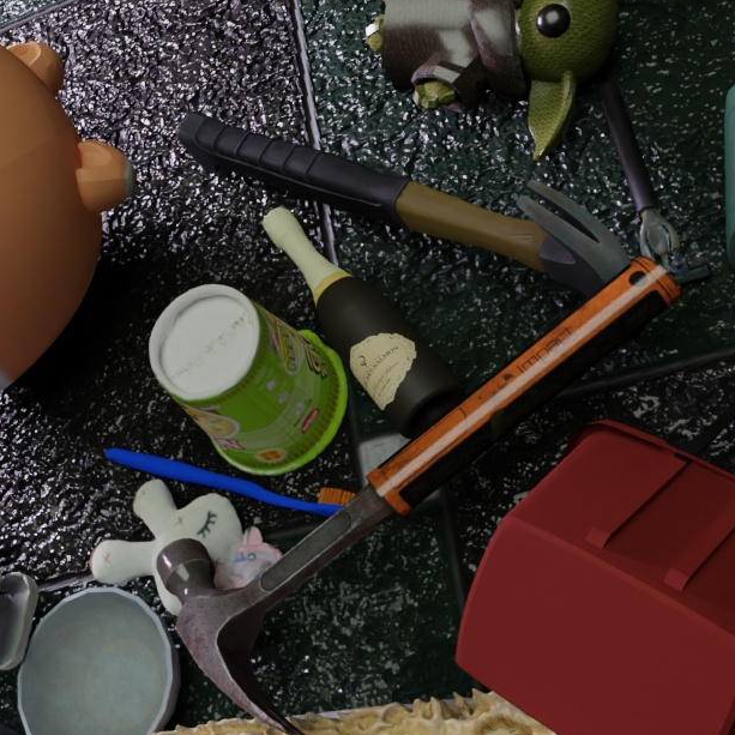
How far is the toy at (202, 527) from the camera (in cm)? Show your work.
Edge pixels: (136, 490), (256, 578)
Physical span ~ 9.0 cm
Span in the image = sqrt((256 - 136)**2 + (578 - 490)**2) = 149 px
Focal length ~ 1100 px
Depth = focal length * physical span / span in the image = 1100 * 9.0 / 149 = 66.4 cm
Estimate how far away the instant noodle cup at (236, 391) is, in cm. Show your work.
Edge pixels: (174, 299), (324, 449)
Physical span ~ 12.7 cm
Span in the image = sqrt((324 - 174)**2 + (449 - 299)**2) = 212 px
Depth = focal length * physical span / span in the image = 1100 * 12.7 / 212 = 65.9 cm
